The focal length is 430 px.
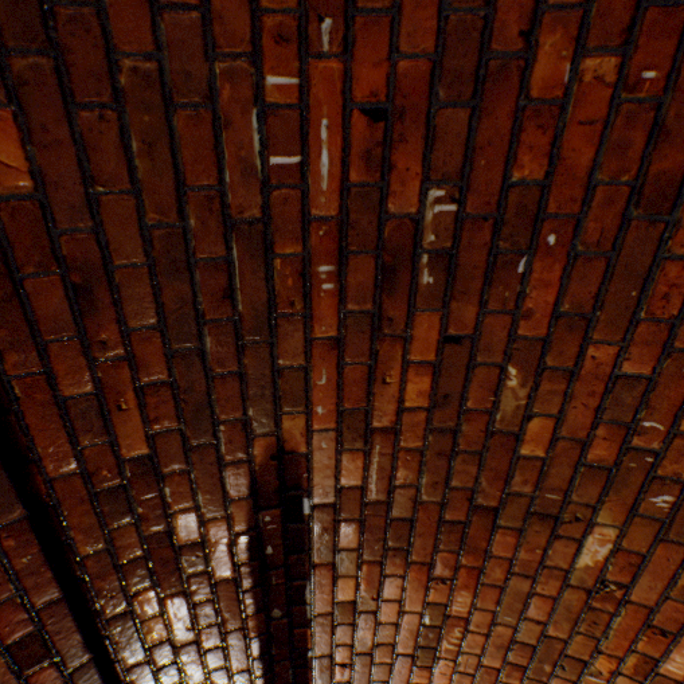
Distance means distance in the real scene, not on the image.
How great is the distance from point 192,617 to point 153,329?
1176mm

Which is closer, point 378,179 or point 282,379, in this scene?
point 378,179

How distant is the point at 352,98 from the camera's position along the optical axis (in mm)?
972

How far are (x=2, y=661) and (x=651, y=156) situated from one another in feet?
6.65

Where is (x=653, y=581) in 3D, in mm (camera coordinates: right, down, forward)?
(1028, 800, 1452)

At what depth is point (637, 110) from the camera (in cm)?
99

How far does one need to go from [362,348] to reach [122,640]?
1.36 m

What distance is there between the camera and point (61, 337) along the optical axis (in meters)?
0.97

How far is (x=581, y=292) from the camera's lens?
1.15m

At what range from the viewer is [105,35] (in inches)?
32.3

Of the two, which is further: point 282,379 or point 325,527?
point 325,527

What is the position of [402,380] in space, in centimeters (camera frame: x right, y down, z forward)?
(17, 12, 128)

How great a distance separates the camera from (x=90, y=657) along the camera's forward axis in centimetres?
122

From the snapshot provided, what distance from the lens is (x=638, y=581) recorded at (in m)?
1.47

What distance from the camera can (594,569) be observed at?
4.94ft

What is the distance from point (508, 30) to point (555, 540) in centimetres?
147

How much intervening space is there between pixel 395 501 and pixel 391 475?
0.13 meters

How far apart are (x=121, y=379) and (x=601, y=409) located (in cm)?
132

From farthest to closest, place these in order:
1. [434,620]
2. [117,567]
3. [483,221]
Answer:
[434,620]
[117,567]
[483,221]

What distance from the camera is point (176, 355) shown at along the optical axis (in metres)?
1.10

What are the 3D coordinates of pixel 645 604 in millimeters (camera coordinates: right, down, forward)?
(1039, 908, 1497)

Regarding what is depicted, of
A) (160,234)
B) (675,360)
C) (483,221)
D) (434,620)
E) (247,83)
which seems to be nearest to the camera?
(247,83)
